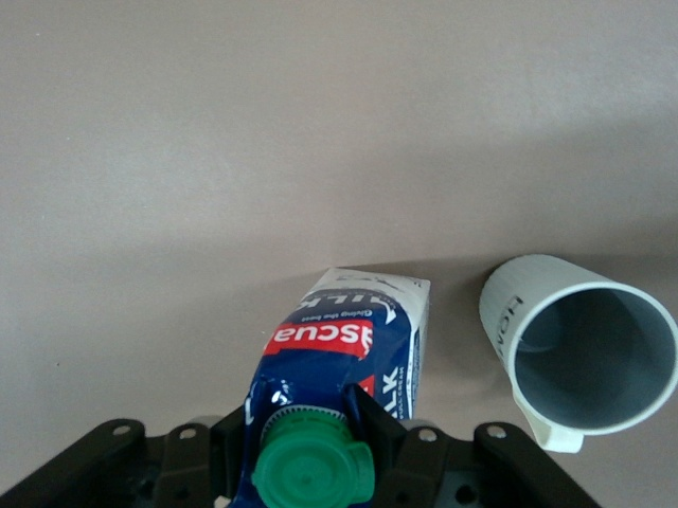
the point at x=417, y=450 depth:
11 cm
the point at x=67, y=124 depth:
32 cm
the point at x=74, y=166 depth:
33 cm
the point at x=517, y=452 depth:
10 cm
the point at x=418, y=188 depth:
29 cm
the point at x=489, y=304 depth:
27 cm
